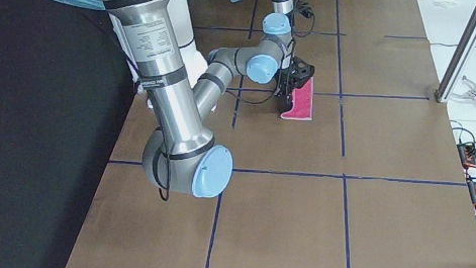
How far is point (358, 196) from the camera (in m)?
1.191
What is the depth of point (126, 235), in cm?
111.3
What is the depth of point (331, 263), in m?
1.061
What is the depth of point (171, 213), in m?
1.153
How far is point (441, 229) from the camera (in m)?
1.123
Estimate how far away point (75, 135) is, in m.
1.213
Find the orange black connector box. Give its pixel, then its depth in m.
(467, 152), 1.374 m
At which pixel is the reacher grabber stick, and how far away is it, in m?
(473, 93), 1.595 m
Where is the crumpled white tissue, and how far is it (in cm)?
(444, 0), 203.8 cm
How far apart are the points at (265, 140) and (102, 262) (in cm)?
65.1
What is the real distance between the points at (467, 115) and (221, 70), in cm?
107.5
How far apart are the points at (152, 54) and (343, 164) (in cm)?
77.2
